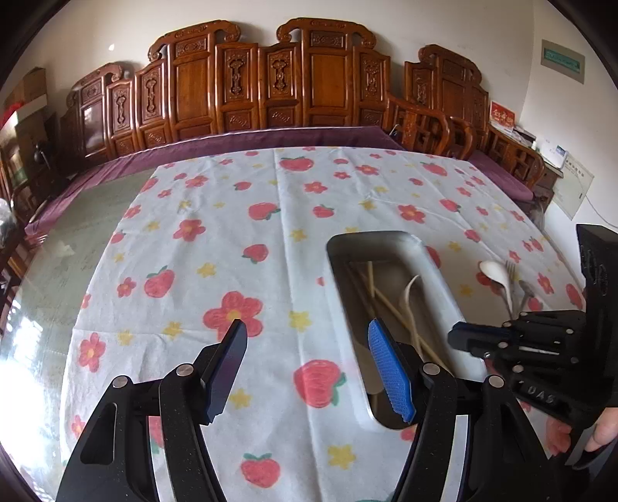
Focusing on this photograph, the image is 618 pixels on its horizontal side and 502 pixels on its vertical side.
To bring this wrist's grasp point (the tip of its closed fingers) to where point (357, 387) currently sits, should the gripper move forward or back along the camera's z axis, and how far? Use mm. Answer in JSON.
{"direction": "forward", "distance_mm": 35}

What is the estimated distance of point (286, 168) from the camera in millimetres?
487

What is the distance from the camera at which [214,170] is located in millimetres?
481

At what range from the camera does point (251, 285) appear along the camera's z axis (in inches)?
10.96

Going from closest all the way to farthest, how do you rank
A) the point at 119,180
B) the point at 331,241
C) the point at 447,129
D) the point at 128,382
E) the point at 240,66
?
the point at 128,382, the point at 331,241, the point at 119,180, the point at 447,129, the point at 240,66

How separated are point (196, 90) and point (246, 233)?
1.090 metres

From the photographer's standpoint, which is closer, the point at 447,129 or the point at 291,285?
the point at 291,285

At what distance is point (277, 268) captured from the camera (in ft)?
0.978

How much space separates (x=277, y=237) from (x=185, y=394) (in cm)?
28.4

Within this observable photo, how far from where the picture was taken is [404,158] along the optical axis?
1.884 ft

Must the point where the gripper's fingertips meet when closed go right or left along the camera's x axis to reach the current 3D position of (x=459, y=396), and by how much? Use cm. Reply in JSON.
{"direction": "right", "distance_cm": 5.5}

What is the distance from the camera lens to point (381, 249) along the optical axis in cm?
28.4

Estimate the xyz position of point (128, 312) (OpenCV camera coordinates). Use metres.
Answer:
(-0.233, 0.064, 0.238)

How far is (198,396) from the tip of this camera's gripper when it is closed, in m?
0.075

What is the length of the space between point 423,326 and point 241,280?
0.226 metres

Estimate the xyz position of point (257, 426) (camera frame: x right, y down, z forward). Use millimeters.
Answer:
(-46, 147, 173)

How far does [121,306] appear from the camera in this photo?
242 mm

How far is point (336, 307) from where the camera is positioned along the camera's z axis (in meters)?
0.221

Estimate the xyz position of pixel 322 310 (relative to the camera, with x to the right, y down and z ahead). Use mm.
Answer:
(15, 53, 259)

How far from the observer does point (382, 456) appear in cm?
15.4

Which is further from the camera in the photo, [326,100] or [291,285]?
[326,100]

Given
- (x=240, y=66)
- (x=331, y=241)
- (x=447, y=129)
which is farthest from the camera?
(x=240, y=66)

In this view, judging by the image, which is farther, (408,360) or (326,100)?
(326,100)

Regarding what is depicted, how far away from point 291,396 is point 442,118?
3.056ft

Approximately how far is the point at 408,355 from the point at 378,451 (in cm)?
15.1

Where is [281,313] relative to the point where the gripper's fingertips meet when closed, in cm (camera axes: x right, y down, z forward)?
(-2.9, 2.1, 12.4)

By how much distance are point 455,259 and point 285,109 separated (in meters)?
1.082
